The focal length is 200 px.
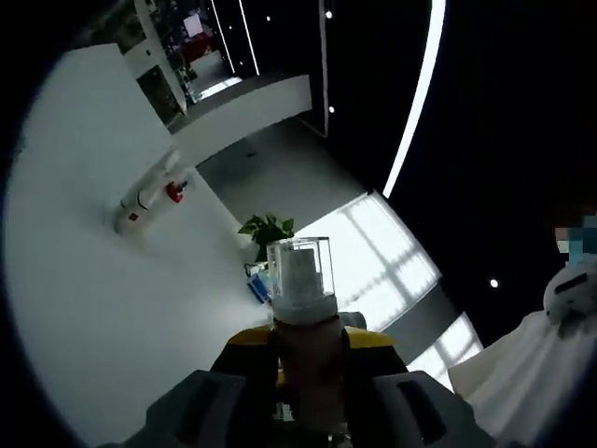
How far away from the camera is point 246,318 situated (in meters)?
0.631

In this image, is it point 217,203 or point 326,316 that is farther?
point 217,203

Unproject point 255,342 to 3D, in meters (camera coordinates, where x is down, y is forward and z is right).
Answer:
(0.054, 0.087, -0.027)

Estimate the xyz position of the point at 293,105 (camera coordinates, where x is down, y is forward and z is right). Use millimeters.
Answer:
(-2011, 2570, -223)

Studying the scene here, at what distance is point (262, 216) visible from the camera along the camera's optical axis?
9.442 ft

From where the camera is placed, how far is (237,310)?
60.2cm

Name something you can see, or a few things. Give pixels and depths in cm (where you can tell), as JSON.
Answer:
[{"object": "white wall", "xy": [103, 233]}, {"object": "green plant", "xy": [266, 229], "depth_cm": 117.2}, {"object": "red-and-white fitting", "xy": [149, 196], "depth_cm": 24.1}, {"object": "clear cap", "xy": [300, 280]}]

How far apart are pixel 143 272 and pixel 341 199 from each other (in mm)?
2902

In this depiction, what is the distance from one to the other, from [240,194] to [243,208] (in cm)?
27.3

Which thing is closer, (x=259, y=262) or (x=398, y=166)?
(x=259, y=262)

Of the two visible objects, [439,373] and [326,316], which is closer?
[326,316]

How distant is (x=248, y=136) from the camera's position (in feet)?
11.243

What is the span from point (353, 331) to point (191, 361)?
322 mm

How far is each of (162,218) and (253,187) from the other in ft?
9.045

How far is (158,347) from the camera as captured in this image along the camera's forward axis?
19.7cm

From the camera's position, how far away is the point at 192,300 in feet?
1.255

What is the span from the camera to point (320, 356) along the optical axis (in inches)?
3.57

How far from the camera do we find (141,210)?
239mm
